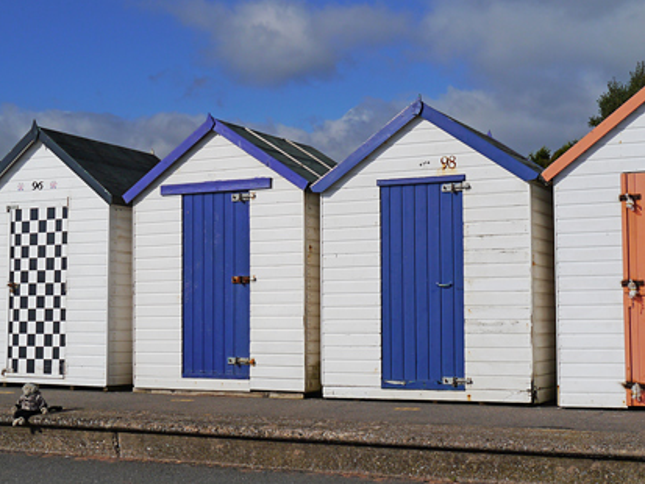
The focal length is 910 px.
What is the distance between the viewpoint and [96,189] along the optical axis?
40.9 ft

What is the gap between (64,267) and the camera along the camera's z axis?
1253 cm

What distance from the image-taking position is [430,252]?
1069 cm

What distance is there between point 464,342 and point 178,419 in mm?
4238

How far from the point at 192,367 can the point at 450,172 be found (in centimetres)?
415

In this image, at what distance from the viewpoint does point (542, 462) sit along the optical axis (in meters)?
5.97

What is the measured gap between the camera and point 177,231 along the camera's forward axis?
473 inches

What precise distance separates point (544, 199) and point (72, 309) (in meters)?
6.41

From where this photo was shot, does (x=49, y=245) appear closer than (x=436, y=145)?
No

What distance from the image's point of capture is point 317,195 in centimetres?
1164

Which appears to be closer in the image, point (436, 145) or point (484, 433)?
point (484, 433)

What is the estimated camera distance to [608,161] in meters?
9.98

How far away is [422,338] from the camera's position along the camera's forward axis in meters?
10.6

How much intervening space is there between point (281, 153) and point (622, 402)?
523 centimetres

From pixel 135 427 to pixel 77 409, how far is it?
1.11 m

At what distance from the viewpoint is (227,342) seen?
1160 cm

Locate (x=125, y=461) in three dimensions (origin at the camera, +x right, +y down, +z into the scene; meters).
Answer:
(-1.55, 1.73, 7.16)

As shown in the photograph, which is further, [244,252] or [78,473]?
[244,252]

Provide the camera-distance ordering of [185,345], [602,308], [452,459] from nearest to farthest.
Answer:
[452,459] → [602,308] → [185,345]

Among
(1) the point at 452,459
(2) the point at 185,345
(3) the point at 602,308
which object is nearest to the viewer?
(1) the point at 452,459

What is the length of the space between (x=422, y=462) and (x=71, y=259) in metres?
7.59

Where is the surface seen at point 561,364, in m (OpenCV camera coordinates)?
(2.58, 1.32, 9.96)

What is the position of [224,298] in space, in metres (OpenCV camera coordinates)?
(-1.26, 0.73, 11.68)
